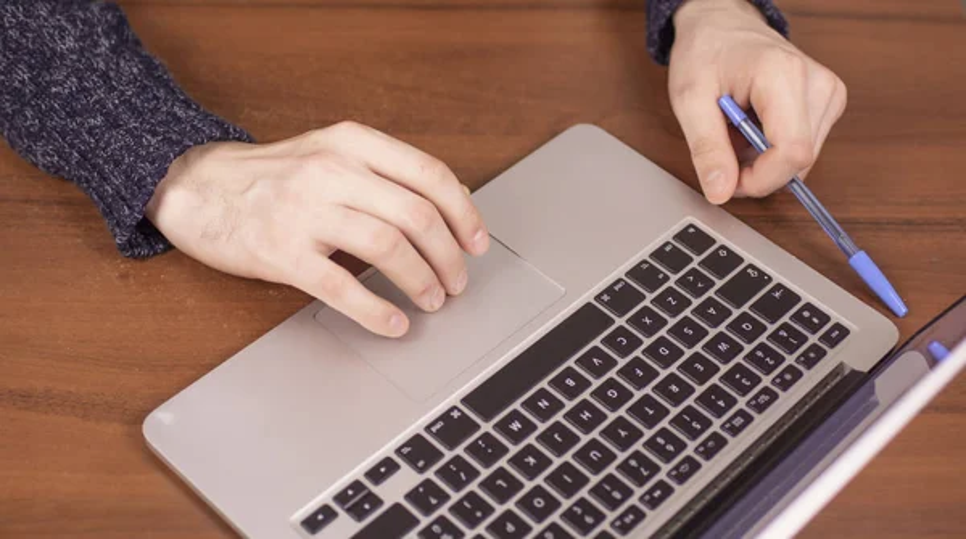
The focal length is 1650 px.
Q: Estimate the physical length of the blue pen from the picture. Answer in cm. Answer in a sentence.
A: I'd put the blue pen at 14.9 centimetres.
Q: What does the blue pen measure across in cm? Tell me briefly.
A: About 0.8 centimetres across.
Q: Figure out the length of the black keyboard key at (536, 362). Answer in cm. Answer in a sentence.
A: It comes to about 8.1 centimetres.
